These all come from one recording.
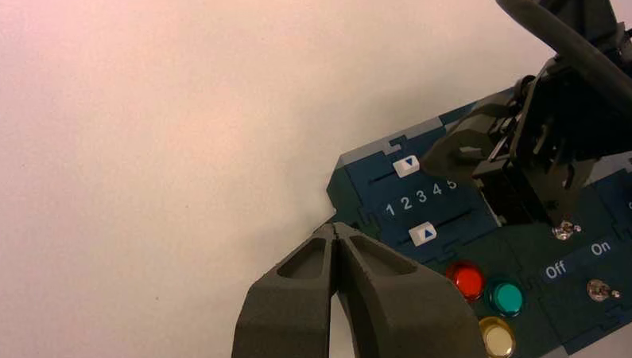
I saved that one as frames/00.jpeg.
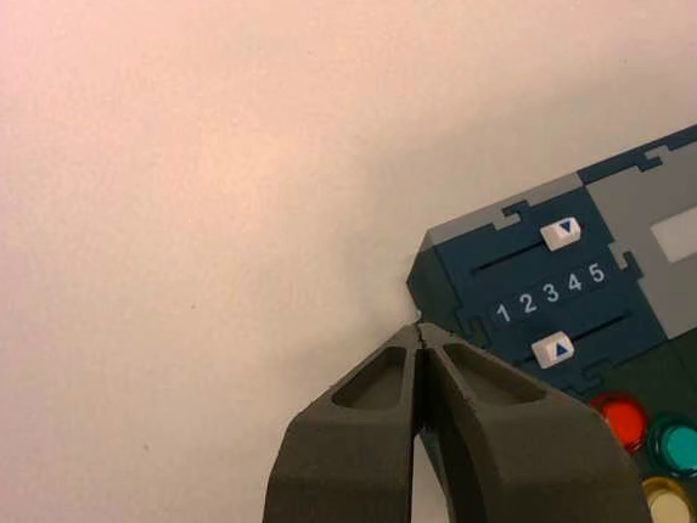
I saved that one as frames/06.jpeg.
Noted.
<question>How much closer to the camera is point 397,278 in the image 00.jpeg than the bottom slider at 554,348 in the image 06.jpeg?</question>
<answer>7.0 inches.</answer>
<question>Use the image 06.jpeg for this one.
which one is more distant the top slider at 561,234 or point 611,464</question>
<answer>The top slider at 561,234.</answer>
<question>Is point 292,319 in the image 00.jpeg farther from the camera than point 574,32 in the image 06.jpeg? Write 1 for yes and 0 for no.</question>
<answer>0</answer>
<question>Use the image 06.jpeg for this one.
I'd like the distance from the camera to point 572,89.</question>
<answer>About 16.3 inches.</answer>
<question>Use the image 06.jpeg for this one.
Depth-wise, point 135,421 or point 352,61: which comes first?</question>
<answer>Point 135,421.</answer>
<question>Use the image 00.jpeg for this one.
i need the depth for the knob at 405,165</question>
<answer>About 11.7 inches.</answer>
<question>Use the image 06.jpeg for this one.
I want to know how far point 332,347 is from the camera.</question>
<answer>About 14.4 inches.</answer>
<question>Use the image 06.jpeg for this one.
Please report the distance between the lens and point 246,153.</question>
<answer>About 15.8 inches.</answer>
